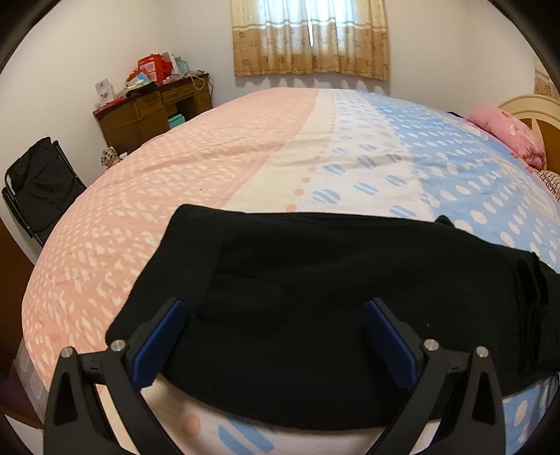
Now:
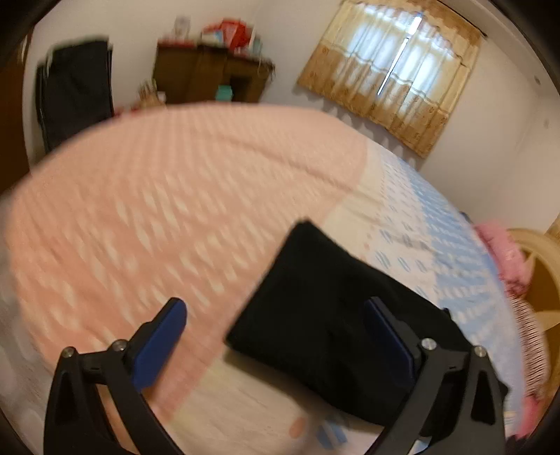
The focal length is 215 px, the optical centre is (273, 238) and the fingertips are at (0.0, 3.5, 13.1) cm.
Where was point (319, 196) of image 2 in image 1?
[237, 170]
